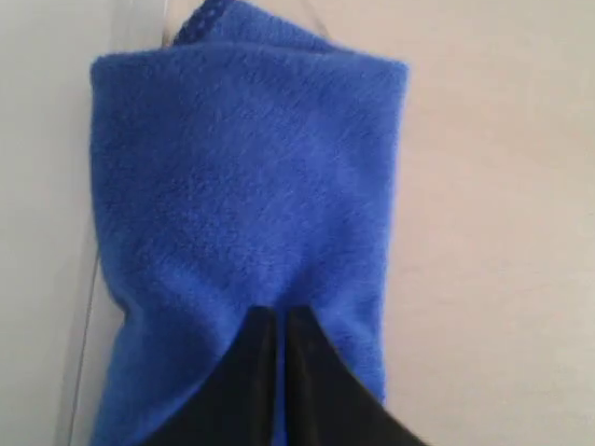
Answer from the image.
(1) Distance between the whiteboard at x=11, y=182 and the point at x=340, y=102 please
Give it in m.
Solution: ~0.095 metres
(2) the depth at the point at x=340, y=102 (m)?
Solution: ~0.144 metres
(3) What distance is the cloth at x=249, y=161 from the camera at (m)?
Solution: ~0.135 metres
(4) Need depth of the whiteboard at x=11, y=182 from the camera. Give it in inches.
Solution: ~5.9 inches
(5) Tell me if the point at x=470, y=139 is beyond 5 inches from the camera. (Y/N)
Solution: Y
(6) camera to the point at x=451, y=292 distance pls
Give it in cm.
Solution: ~19.1 centimetres
